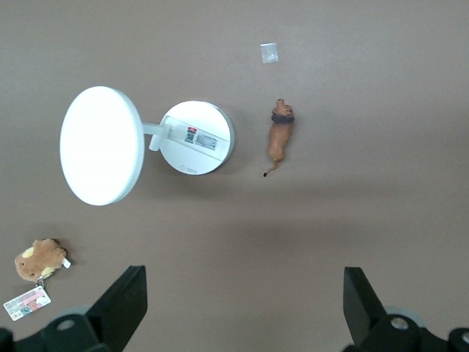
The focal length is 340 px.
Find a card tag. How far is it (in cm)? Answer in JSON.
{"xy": [35, 299], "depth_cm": 61.0}
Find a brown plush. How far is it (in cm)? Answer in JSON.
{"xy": [41, 260], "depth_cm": 57.1}
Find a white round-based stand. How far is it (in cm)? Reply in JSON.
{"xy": [104, 130], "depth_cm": 32.2}
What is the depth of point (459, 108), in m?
0.524
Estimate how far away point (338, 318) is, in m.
0.573
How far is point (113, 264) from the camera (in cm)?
59.7
